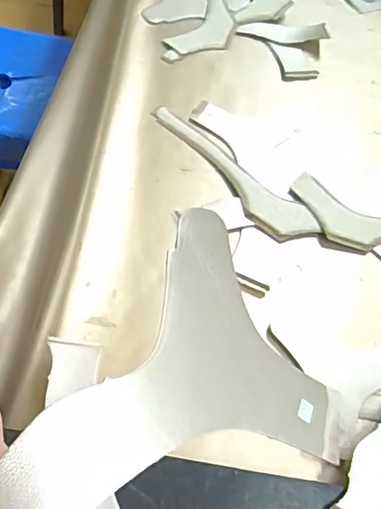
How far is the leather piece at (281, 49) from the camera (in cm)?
51.0
